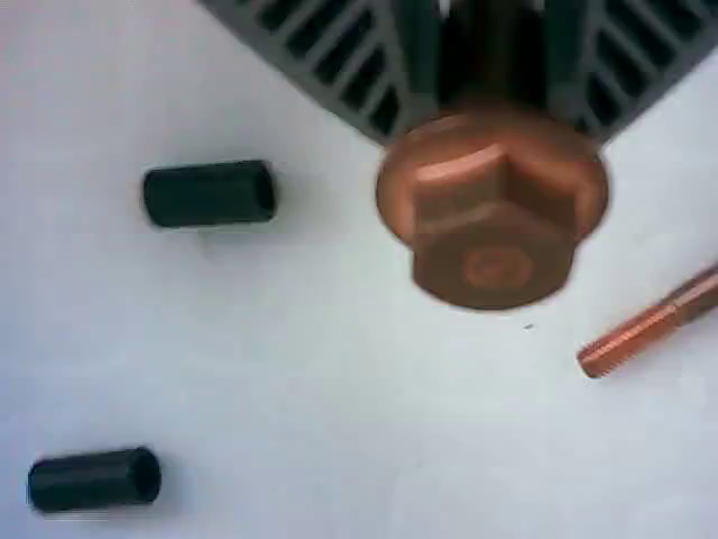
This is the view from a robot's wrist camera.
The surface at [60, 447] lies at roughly 265 millimetres from the camera.
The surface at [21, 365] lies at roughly 262 millimetres from the camera.
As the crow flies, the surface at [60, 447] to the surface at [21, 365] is 47 millimetres.
